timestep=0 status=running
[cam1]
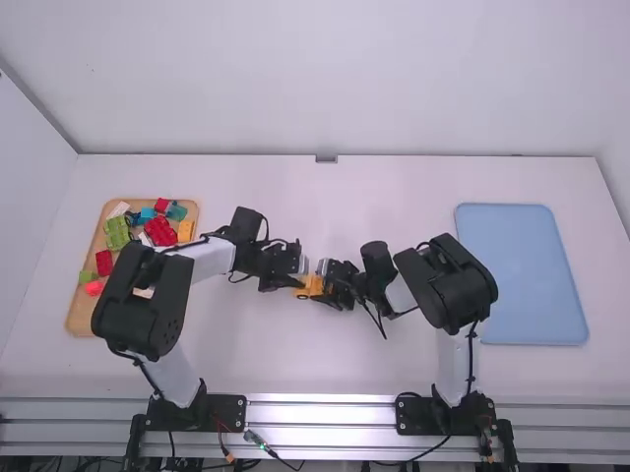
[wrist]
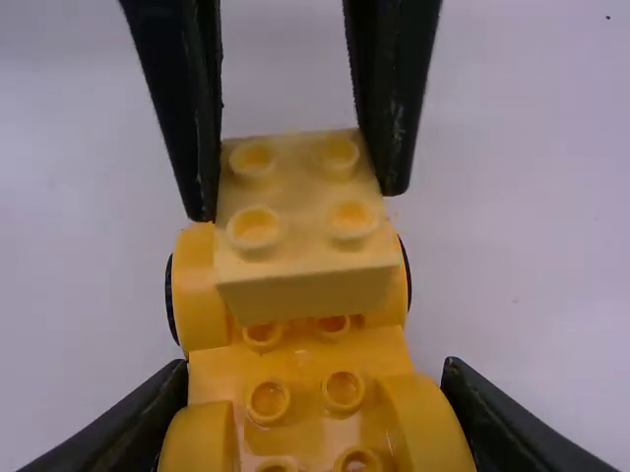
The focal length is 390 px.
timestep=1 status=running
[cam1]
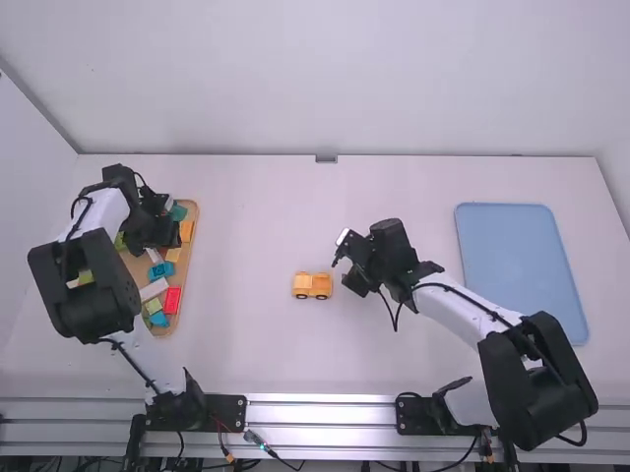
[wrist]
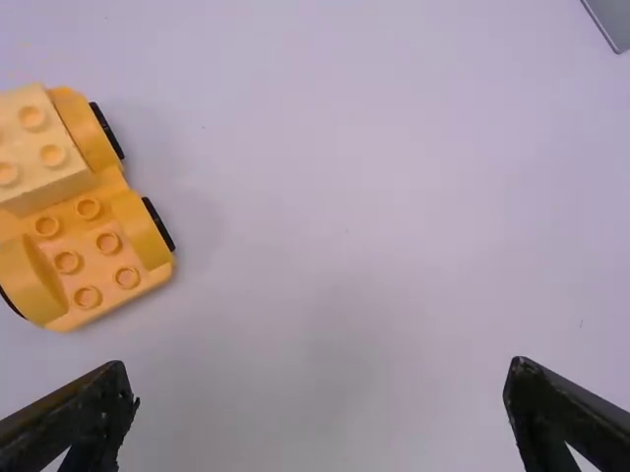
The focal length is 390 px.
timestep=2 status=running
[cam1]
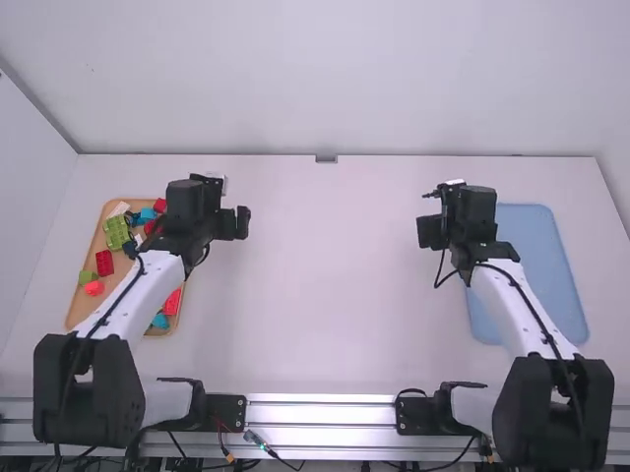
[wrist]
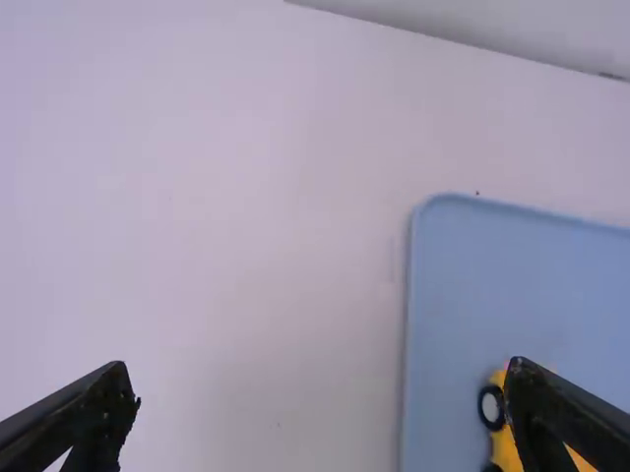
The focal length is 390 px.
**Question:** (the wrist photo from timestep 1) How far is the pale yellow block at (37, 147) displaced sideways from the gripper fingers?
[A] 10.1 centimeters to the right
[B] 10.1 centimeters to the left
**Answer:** [B] 10.1 centimeters to the left

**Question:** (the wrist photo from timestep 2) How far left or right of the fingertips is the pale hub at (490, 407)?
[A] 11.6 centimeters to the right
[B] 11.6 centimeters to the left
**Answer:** [A] 11.6 centimeters to the right

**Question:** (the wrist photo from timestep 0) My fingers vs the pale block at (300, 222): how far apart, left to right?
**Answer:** 0.4 centimeters to the left

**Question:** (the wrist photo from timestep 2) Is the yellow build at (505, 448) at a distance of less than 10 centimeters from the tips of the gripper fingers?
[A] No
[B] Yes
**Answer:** [A] No

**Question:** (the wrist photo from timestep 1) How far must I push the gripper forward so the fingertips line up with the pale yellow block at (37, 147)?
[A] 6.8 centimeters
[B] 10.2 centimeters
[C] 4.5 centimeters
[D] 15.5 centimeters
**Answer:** [A] 6.8 centimeters

